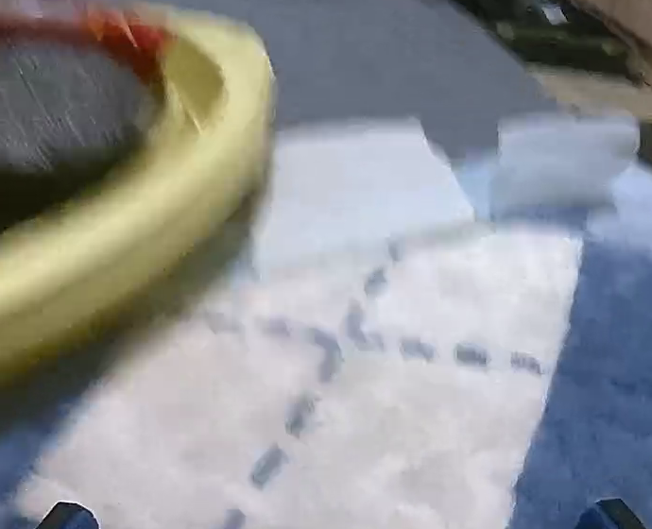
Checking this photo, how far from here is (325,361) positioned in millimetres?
146

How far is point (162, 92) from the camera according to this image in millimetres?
213

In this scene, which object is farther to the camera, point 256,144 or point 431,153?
point 431,153

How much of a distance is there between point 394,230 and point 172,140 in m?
0.08

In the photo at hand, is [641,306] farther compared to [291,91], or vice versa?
[291,91]

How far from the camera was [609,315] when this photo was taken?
15.5 centimetres

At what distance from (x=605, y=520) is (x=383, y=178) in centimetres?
13.9

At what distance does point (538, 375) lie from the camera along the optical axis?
0.14 metres

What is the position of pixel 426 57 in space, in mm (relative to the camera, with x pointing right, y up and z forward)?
(54, 113, 306)

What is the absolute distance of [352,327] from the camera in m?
0.15

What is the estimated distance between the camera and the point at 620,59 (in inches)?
62.99

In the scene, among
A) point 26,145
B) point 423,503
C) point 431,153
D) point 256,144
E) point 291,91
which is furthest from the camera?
point 291,91

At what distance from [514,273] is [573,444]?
5.7 centimetres

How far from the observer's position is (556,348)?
14.7 cm

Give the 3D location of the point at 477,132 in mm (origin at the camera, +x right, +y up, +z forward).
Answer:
(63, 56, 240)

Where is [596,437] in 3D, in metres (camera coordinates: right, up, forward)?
(0.065, -0.040, 0.127)

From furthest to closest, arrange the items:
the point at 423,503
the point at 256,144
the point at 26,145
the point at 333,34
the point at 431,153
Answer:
the point at 333,34, the point at 431,153, the point at 256,144, the point at 26,145, the point at 423,503

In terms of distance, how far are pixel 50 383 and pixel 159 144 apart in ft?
0.26

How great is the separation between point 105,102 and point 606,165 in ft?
0.51

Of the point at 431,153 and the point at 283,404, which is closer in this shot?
the point at 283,404

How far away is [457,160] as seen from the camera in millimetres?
222

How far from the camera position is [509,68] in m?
0.30

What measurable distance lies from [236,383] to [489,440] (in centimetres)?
6.2
